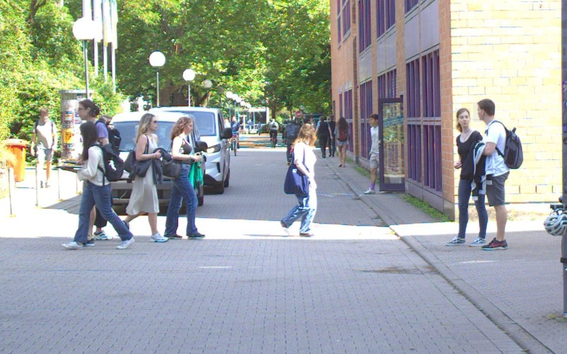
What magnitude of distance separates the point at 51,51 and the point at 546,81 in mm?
38305

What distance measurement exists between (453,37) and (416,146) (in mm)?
9932

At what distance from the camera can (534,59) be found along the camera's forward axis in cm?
2613

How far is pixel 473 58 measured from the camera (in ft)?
85.7

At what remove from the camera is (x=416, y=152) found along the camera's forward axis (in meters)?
38.0

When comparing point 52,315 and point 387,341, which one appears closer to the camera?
point 387,341

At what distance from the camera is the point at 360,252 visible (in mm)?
21185

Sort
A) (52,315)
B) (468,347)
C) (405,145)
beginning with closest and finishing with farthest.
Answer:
(468,347) → (52,315) → (405,145)

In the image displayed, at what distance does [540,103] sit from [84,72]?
36500 mm

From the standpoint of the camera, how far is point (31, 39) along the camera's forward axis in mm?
58243

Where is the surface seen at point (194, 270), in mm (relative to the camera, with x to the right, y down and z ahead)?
(-971, 1005, 18788)

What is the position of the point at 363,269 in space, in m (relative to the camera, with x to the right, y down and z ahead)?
(0.87, 1.00, 18.81)

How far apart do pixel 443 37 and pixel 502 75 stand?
4.02 m

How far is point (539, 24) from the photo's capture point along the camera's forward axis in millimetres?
26130

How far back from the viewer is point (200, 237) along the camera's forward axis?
2372 cm

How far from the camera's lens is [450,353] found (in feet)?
39.0

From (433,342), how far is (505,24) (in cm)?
1429

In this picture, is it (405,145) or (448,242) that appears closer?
(448,242)

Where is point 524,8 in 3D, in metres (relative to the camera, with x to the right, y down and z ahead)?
(3.64, -2.53, 26.07)

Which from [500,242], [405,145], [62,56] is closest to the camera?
[500,242]

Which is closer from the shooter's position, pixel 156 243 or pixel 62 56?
pixel 156 243

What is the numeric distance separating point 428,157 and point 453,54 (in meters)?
5.61

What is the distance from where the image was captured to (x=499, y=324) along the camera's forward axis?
1349cm
